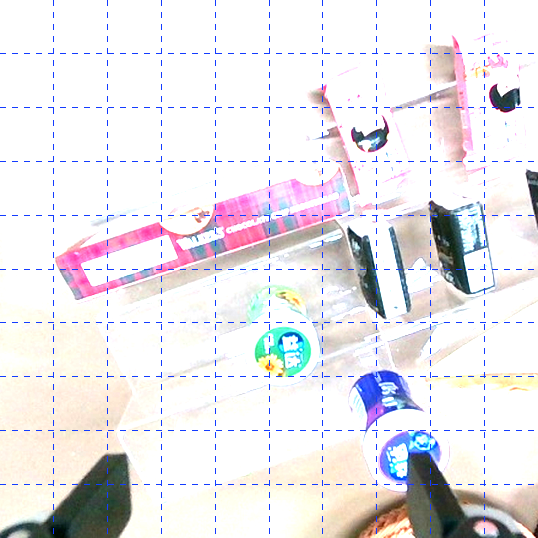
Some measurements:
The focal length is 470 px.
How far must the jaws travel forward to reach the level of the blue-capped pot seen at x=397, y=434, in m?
0.146m
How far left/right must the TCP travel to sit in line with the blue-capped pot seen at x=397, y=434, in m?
right by 0.071m
